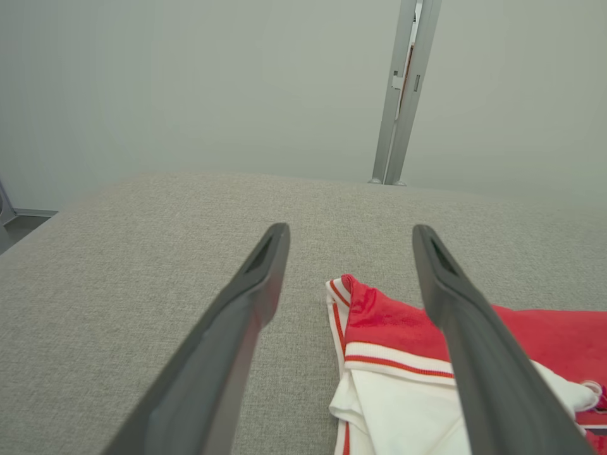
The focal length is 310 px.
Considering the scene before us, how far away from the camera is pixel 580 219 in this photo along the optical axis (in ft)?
1.34

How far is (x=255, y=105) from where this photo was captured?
2.370 ft

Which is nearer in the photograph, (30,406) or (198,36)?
(30,406)

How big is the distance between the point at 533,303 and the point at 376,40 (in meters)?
0.60

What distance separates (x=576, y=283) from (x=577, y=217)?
0.645 feet

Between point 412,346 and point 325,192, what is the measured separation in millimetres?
271

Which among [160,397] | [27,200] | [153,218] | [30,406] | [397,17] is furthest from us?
[27,200]

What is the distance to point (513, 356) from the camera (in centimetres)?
5.8

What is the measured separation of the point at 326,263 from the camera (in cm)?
30.1

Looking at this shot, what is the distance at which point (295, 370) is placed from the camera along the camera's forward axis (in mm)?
217

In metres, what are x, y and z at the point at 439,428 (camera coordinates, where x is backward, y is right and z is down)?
(-0.168, 0.077, 0.115)

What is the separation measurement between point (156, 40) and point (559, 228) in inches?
32.19

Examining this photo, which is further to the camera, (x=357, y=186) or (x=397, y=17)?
(x=397, y=17)

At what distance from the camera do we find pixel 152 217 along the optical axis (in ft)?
1.20

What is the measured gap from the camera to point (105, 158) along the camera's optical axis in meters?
0.82

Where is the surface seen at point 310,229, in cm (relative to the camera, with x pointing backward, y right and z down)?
(-34.6, 0.9, 0.2)

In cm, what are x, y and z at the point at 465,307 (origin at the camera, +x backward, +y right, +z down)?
(-7.1, 3.9, 2.0)

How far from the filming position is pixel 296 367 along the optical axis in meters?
0.22

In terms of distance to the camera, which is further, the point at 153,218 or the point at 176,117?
the point at 176,117

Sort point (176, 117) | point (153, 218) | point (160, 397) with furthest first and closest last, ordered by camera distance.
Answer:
point (176, 117) > point (153, 218) > point (160, 397)

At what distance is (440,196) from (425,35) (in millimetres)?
403

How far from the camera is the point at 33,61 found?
701 mm

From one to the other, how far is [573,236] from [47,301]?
565 millimetres
